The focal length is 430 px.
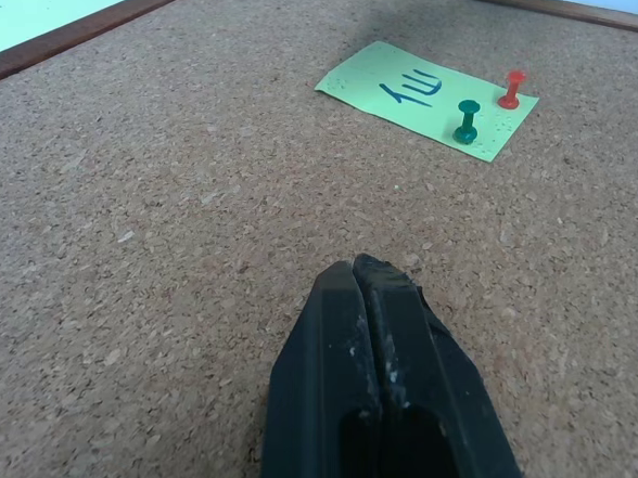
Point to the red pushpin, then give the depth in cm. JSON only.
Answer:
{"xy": [510, 87], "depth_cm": 16.1}

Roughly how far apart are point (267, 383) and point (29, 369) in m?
0.052

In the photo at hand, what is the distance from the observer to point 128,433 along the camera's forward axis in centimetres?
8.4

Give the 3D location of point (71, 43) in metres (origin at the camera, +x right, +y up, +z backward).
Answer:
(-0.115, 0.091, -0.194)

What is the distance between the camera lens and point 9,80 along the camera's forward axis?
17.3 cm

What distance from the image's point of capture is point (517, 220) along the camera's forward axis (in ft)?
0.408

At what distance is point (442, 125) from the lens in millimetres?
156

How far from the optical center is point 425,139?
0.495 feet

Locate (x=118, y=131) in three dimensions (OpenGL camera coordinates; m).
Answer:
(-0.071, 0.038, -0.150)

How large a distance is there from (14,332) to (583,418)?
12.7cm

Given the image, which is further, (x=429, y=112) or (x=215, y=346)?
(x=429, y=112)

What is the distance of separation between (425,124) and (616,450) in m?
0.113

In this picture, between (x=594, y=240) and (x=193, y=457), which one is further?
(x=594, y=240)

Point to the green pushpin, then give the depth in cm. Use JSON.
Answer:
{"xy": [468, 123], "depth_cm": 14.5}

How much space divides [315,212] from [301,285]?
0.086 feet

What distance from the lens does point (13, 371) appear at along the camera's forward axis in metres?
0.092

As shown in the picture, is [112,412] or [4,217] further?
[4,217]

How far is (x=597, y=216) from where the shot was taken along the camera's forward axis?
0.126m

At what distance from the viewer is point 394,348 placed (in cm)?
6.4
